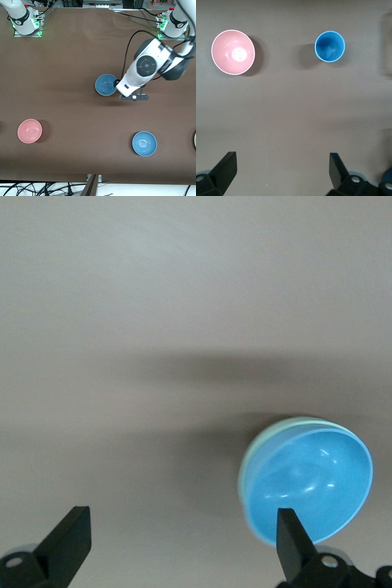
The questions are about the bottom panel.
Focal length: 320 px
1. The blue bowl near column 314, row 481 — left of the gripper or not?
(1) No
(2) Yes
(1) No
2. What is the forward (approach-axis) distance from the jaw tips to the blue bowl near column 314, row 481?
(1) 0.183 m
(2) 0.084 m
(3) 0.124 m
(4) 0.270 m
(1) 0.183 m
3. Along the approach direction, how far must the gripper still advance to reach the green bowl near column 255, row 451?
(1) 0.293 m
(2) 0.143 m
(2) 0.143 m
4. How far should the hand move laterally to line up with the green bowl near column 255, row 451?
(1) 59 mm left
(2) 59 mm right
(2) 59 mm right
